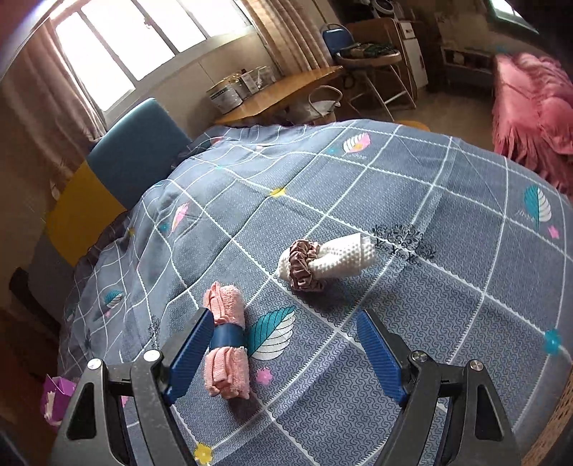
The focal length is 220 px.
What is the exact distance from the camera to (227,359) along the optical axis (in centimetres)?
18.2

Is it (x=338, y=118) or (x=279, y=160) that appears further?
(x=338, y=118)

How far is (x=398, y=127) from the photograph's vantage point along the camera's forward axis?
1.060 feet

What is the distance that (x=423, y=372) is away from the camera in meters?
0.061

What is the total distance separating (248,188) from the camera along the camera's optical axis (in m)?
0.375

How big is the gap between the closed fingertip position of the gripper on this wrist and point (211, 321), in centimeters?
4.5

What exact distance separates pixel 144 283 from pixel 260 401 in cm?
35.1

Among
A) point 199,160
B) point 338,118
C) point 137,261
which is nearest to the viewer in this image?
point 137,261

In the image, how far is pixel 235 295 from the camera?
23.4cm

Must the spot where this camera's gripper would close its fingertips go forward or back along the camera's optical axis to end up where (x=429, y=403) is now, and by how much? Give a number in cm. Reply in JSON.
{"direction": "back", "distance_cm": 8.3}

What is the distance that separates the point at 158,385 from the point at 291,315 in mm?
176

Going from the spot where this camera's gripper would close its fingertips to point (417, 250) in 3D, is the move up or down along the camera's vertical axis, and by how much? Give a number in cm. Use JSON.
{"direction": "up", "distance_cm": 3.6}

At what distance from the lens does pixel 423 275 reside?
18.0cm

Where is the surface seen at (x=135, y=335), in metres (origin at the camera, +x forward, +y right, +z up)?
(0.316, -0.275, -0.156)

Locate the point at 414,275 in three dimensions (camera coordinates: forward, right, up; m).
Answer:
(0.187, 0.126, -0.024)

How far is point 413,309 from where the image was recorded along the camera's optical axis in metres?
0.170

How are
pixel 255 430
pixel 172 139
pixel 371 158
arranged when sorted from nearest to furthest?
pixel 255 430, pixel 371 158, pixel 172 139

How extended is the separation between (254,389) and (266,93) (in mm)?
1122

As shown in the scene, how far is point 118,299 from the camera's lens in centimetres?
45.2

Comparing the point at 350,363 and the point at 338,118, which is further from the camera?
the point at 338,118

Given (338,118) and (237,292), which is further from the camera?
(338,118)

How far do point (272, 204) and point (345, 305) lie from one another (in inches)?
7.65

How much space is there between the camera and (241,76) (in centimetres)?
90.1

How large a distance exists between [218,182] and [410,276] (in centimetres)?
38.2

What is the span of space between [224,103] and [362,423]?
4.101 feet

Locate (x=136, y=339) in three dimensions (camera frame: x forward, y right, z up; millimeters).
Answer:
(310, -270, -162)

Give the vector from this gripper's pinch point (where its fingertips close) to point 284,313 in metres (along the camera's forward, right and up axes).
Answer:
(0.101, -0.001, -0.031)
